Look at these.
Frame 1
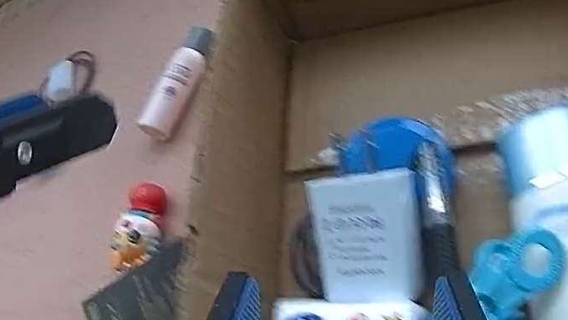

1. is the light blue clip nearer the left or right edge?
right
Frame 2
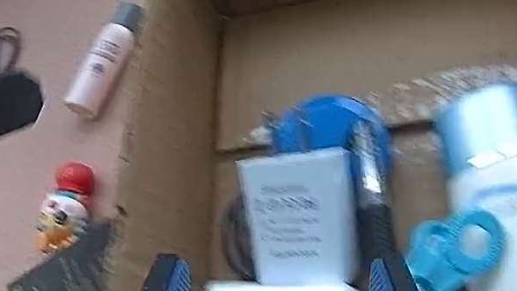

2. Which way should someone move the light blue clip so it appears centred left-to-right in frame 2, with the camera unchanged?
left
